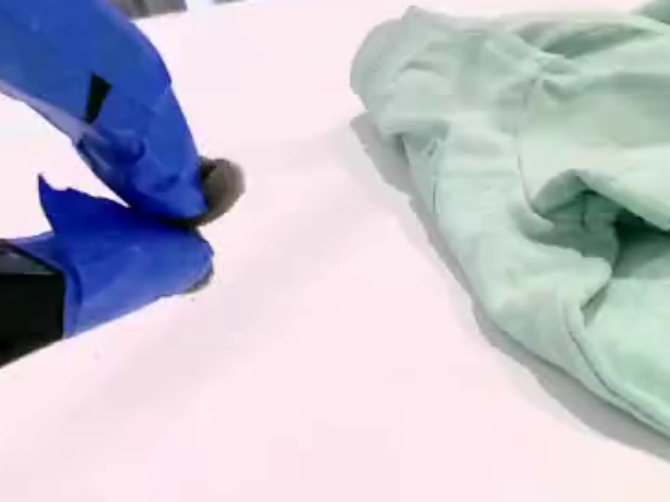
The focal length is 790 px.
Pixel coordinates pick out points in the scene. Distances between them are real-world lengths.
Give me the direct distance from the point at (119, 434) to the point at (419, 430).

7.4 cm

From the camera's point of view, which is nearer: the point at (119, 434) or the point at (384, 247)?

The point at (119, 434)

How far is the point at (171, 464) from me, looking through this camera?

17.5 cm

